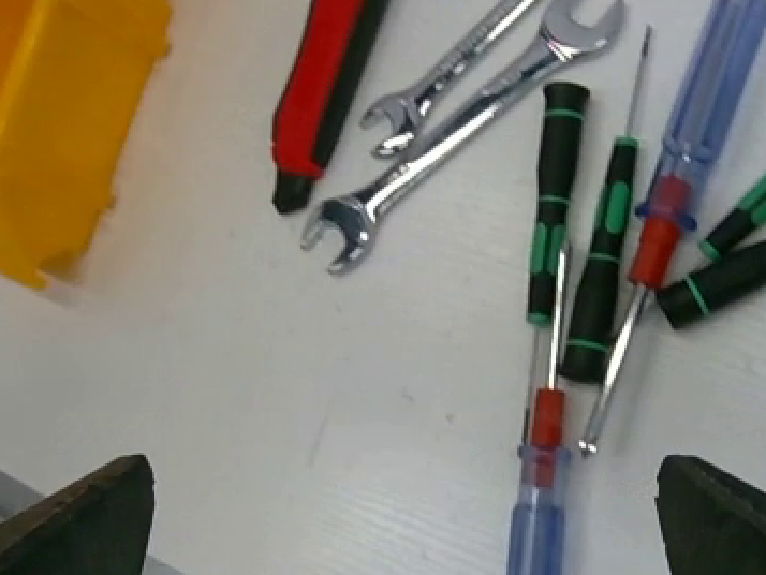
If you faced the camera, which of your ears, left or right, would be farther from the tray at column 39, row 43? left
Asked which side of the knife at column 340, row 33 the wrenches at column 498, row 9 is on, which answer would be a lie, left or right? left
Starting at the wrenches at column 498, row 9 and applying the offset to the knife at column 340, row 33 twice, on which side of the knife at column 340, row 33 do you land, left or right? left
